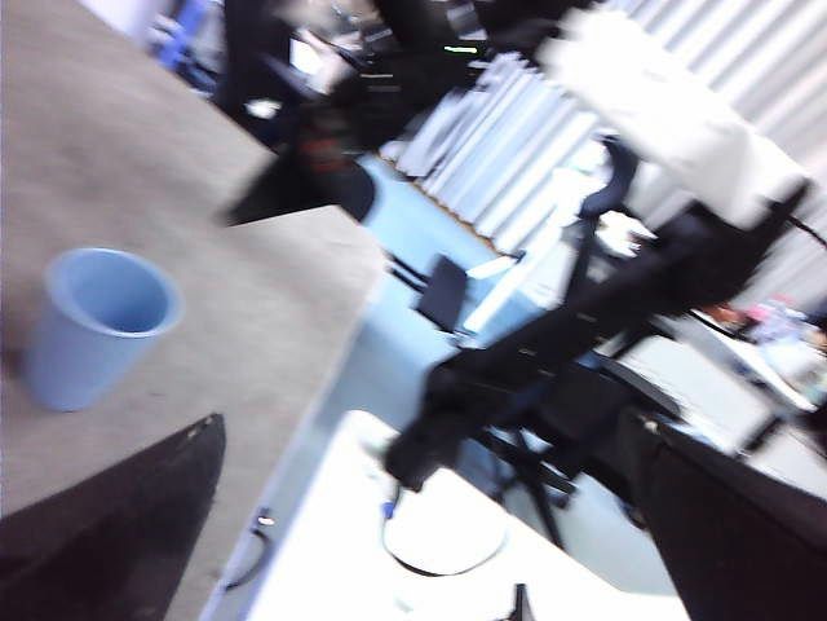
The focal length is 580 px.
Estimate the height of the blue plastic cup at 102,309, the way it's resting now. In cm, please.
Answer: 11 cm
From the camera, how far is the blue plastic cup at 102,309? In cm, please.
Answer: 45 cm
